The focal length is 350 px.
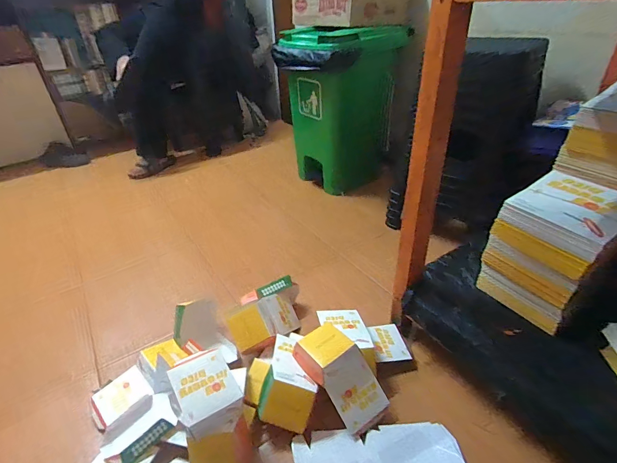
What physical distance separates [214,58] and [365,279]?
1.586 metres

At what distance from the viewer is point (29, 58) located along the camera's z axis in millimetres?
1878

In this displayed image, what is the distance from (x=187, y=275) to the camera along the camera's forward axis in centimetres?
116.8

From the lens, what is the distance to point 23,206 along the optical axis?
1.761 metres

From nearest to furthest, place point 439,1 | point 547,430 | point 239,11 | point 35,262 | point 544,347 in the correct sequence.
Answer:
point 439,1 → point 547,430 → point 544,347 → point 35,262 → point 239,11

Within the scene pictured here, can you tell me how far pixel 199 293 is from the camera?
1099 millimetres

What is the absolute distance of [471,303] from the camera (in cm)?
81.6

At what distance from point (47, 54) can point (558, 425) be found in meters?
2.653

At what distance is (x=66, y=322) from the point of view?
1002 millimetres

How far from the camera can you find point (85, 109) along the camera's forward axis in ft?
7.069

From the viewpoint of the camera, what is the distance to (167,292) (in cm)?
110.4

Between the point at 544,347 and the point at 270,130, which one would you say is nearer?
the point at 544,347

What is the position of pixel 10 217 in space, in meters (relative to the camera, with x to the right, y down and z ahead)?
(-1.510, -0.072, 1.684)

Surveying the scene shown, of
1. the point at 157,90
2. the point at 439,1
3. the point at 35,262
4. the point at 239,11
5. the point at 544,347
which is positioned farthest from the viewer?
the point at 239,11

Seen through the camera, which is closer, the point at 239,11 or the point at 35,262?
the point at 35,262

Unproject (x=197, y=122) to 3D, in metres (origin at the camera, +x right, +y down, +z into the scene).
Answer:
(-0.654, -0.638, 2.018)

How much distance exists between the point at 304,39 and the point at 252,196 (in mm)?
677

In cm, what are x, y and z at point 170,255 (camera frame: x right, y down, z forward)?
(-50.5, 8.7, 124.8)

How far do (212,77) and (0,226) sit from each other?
52.17 inches

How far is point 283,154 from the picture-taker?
193.9 cm

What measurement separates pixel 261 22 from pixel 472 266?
2.135 metres

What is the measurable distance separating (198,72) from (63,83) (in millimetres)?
860

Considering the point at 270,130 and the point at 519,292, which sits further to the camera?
the point at 270,130
